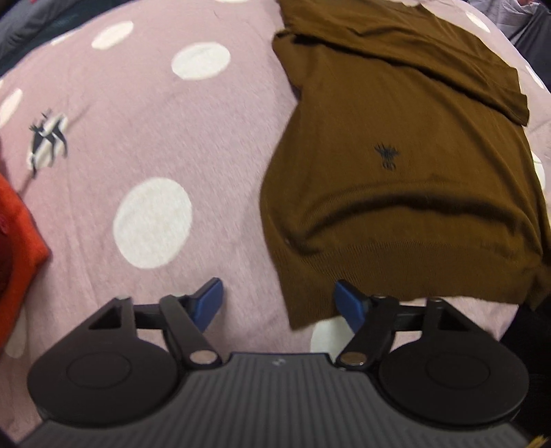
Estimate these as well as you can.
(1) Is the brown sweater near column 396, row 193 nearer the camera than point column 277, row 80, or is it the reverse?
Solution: The brown sweater near column 396, row 193
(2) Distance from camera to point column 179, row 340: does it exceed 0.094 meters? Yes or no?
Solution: No
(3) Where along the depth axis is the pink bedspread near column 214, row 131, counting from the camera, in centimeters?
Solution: 20.0 centimeters
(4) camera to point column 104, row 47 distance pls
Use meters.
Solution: 0.223 meters
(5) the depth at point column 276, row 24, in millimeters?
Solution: 257 millimeters
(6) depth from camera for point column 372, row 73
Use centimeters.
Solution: 23.1 centimeters
